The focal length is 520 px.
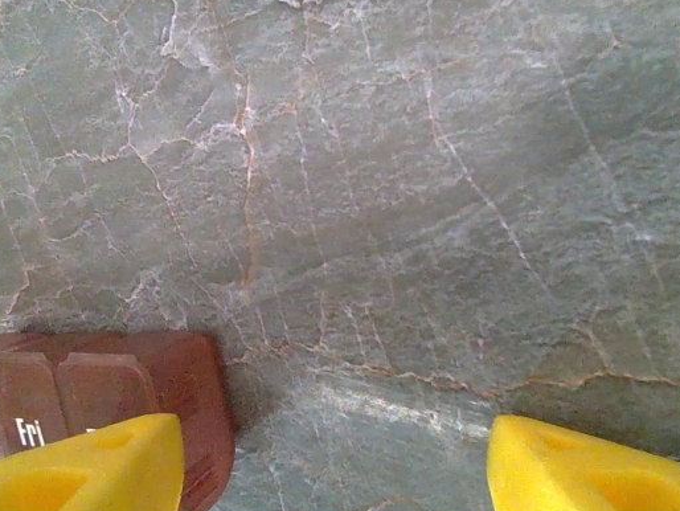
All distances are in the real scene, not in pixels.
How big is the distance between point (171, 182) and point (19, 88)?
55 mm

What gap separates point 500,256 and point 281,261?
0.143 ft

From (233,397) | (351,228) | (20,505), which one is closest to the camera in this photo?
(20,505)

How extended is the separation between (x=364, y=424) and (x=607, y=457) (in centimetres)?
4.7

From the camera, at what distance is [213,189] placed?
0.361 feet

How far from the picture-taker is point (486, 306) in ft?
0.295

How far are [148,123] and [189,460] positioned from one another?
7.3 cm

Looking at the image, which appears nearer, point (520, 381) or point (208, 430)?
point (520, 381)

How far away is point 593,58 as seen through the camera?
75mm

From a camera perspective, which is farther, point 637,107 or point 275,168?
point 275,168

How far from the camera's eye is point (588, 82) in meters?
0.076

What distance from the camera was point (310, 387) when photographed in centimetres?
11.0

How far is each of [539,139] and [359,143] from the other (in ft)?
0.101

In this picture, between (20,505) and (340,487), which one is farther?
(340,487)

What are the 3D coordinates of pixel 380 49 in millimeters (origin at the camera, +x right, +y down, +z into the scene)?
(7, -35, 88)

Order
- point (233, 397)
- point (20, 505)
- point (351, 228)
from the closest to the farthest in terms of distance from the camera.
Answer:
point (20, 505) < point (351, 228) < point (233, 397)

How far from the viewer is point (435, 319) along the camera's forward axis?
94 mm

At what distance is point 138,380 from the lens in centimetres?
10.2

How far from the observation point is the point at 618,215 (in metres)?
0.078

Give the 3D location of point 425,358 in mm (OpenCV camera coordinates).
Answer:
(16, 19, 97)

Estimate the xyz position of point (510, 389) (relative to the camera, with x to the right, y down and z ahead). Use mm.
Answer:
(30, 24, 91)

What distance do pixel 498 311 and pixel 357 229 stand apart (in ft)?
0.095

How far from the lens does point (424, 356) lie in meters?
0.097
